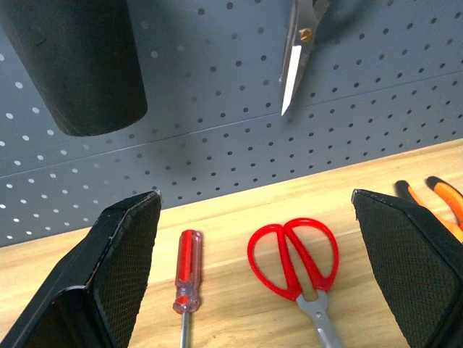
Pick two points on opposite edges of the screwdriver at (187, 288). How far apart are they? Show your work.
Physical span ≈ 2.2 cm
Edge pixels: (176, 287), (199, 289)
Apparent span = sqrt((199 - 176)^2 + (289 - 287)^2) = 23 px
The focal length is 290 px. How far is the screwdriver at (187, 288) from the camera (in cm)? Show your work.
Distance = focal length * physical span / apparent span = 290 * 2.2 / 23 = 27.7 cm
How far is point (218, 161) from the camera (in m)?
0.334
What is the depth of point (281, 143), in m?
0.330
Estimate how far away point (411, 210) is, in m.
0.075
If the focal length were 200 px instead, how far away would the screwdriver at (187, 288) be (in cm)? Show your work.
Distance = focal length * physical span / apparent span = 200 * 2.2 / 23 = 19.1 cm
